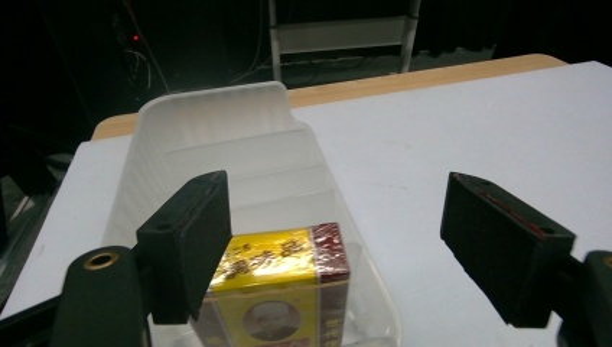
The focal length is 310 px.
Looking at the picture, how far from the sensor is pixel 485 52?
2.119 meters

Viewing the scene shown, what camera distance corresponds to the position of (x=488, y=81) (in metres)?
0.476

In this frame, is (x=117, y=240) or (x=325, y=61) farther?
(x=325, y=61)

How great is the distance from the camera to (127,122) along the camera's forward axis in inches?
17.72

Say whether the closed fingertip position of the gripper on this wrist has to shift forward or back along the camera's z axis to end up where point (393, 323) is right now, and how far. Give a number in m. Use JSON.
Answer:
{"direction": "forward", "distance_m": 0.051}

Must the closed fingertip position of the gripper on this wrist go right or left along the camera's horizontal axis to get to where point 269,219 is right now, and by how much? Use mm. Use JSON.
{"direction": "left", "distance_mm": 37}

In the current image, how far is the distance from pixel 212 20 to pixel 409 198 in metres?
1.340

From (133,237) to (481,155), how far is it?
1.125 ft

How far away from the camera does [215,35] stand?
4.516 ft

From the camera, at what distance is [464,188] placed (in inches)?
3.47

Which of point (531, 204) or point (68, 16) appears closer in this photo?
point (531, 204)

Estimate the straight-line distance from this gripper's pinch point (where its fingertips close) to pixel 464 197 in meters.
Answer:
0.043

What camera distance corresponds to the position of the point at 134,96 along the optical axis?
1380 millimetres

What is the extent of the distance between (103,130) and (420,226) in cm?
42.6

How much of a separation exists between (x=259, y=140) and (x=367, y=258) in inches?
5.51

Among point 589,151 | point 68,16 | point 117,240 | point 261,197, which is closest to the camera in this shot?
point 117,240

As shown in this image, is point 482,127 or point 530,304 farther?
point 482,127

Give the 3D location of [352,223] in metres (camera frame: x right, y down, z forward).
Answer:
(0.031, 0.033, 0.210)

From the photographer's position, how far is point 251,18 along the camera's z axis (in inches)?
64.20

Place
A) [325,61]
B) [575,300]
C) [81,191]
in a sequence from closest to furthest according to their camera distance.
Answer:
[575,300]
[81,191]
[325,61]

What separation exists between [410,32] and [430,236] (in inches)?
63.53

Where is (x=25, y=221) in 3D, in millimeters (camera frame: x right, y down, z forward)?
(-1056, 181, 1168)

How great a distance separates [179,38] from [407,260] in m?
1.570

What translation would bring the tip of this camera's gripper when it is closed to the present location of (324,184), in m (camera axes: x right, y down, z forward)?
(0.005, 0.001, 0.141)

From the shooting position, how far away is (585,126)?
384 millimetres

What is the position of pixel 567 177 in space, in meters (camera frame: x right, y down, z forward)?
(0.268, 0.003, 0.318)

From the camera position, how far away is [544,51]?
1150 mm
